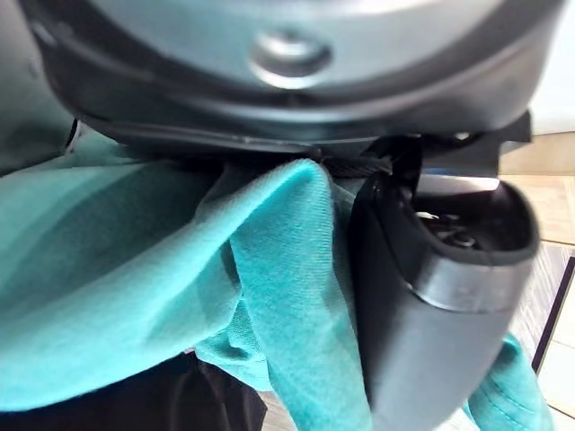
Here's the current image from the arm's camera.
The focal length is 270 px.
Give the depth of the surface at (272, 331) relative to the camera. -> 6 cm
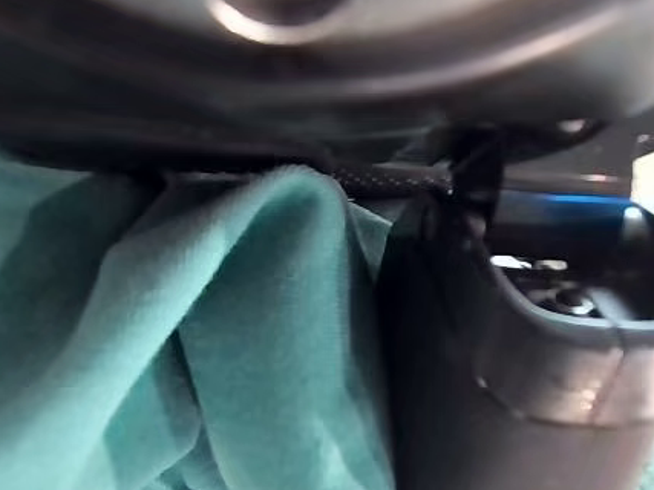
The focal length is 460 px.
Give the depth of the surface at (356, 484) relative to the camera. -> 6 cm
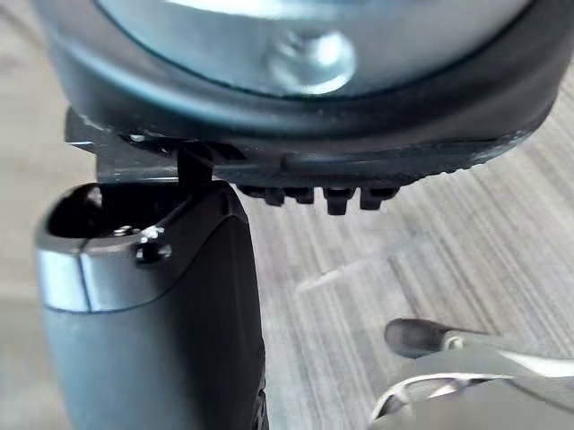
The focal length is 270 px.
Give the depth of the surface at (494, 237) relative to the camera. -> 50 cm
